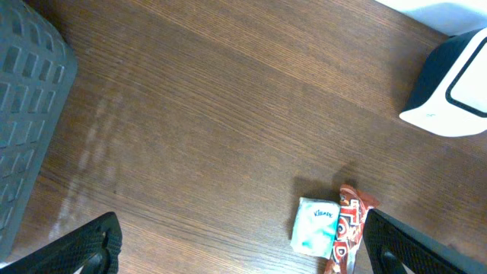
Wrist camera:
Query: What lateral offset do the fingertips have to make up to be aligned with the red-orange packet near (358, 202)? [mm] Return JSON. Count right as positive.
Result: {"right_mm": 155}
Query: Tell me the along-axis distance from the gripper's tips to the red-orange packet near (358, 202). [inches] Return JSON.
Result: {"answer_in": 7.6}
